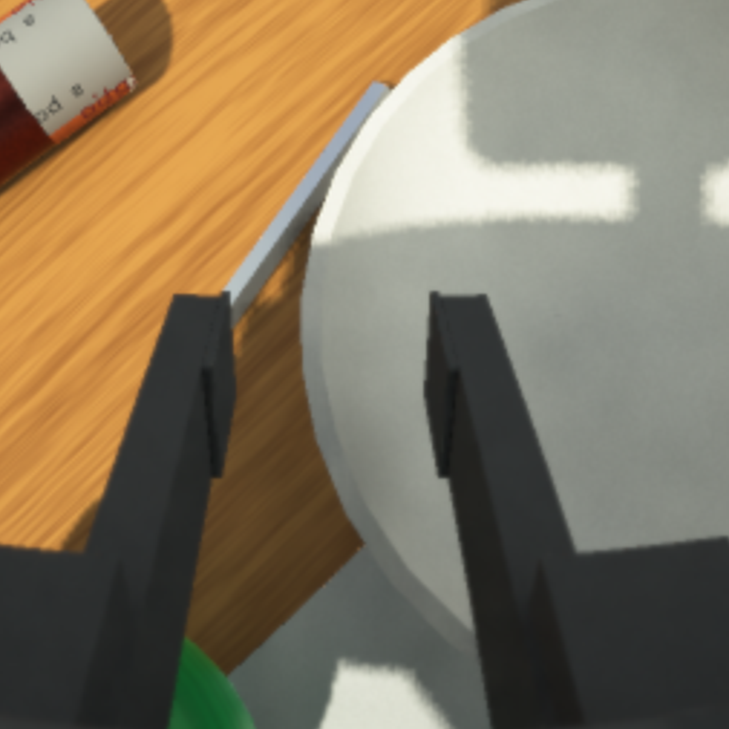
Input: Guess how far the spot at <70, 517> is from the lens. I need it in millimetres.
Output: 149
Input: How far off is the spot at <59, 286> from whoever took this picture, in millimetres?
Output: 168
Input: How far away does the bowl @ <713, 306> sit from the point where this was shot, in millimetres?
Output: 139
Input: What's the length of the vector from the spot at <59, 286> to the bowl @ <713, 306>, in millimetres?
Output: 134
